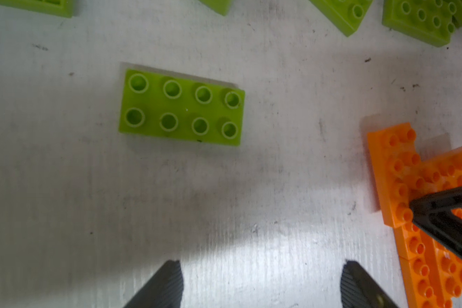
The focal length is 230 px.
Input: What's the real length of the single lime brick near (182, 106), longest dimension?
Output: 62 millimeters
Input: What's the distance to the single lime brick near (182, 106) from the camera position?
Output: 126 millimeters
